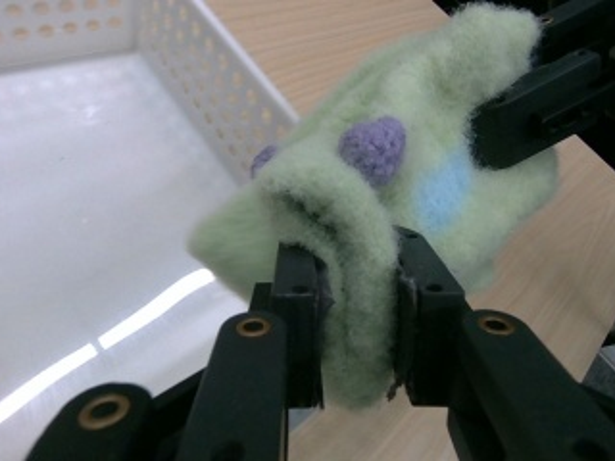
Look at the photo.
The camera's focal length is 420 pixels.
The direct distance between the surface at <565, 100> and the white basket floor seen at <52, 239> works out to 247 mm.
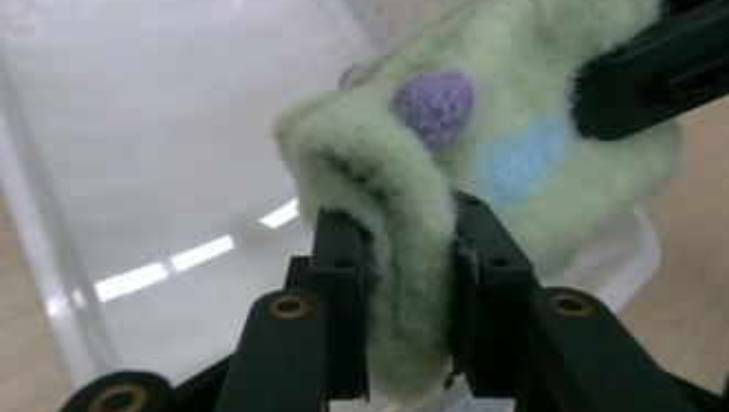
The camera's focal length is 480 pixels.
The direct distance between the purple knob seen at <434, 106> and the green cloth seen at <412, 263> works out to 28 mm.
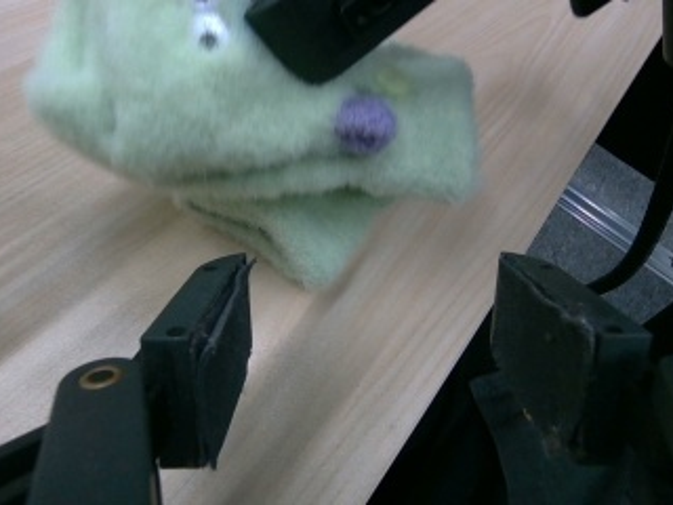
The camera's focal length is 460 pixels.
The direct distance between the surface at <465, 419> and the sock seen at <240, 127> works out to 190 mm.
